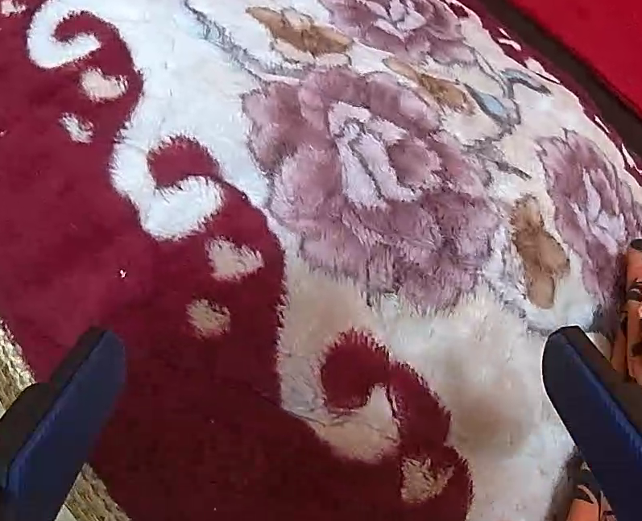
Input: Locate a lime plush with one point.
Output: This photo doesn't show any lime plush.
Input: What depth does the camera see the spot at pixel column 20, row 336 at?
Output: Around 14.6 centimetres.
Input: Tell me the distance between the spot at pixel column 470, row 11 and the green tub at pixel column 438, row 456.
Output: No green tub in view, so I can't say.
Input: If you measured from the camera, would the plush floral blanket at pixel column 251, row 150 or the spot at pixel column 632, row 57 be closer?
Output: The plush floral blanket at pixel column 251, row 150 is nearer.
